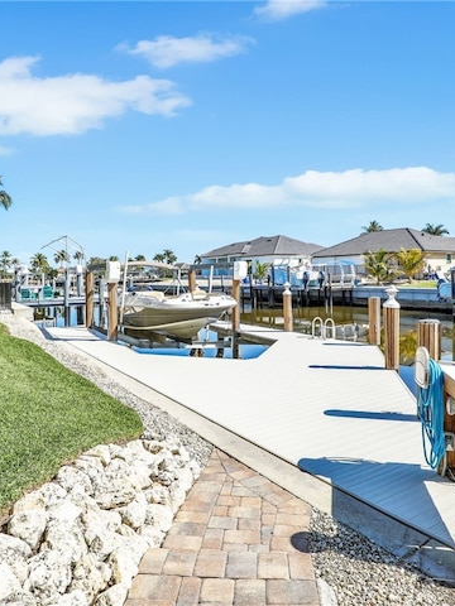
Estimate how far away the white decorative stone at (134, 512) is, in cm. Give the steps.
Opposite edges: (123, 522), (147, 503)
True span ≈ 21.4 cm
Apparent span = √((147 - 123)² + (522 - 503)²) = 31 px
Focal length ≈ 490 px
Distance from the camera = focal length × true span / apparent span = 490 × 21.4 / 31 = 338.3 cm
